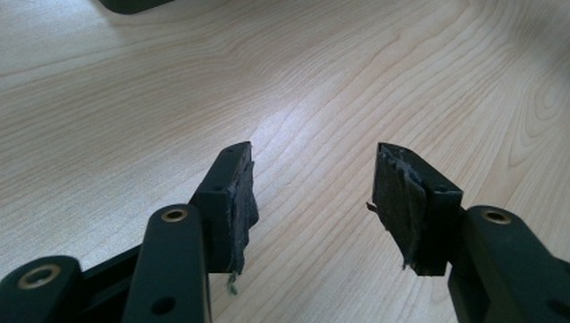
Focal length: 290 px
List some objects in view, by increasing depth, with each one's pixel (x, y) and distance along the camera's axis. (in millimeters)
- black plastic object: [420, 207]; 88 mm
- black plastic object: [225, 199]; 88 mm

